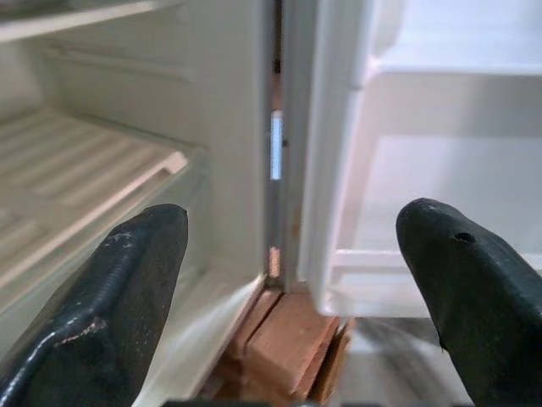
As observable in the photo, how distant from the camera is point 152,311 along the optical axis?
7.5cm

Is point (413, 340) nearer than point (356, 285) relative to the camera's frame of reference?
No

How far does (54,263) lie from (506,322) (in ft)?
1.050

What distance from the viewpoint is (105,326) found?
57 mm

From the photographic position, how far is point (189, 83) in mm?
403

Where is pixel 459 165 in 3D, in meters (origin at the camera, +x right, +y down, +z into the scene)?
(0.218, -0.043, 0.400)

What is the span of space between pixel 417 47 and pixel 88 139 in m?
0.357

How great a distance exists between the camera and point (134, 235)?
7.3cm

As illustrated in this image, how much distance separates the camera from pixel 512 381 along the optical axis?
6.2 centimetres

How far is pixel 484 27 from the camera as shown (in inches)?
11.05

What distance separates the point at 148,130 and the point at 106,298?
0.450 m

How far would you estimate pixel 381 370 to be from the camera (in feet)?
2.294

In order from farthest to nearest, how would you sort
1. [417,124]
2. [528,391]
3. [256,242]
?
[256,242], [417,124], [528,391]

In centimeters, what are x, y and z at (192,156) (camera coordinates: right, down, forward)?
(-10.0, -5.7, 42.9)

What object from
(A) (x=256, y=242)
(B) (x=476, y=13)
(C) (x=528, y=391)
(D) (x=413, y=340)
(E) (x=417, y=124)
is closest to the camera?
(C) (x=528, y=391)

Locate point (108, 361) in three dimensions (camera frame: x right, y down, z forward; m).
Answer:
(-0.028, 0.028, 0.059)

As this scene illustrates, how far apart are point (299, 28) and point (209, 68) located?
0.385 feet

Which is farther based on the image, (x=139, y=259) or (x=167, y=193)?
(x=167, y=193)

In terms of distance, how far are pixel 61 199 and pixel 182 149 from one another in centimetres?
14.7

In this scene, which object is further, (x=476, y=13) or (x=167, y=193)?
(x=167, y=193)

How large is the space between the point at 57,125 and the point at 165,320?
0.425m

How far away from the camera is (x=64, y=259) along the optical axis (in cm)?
29.5

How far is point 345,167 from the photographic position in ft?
1.044
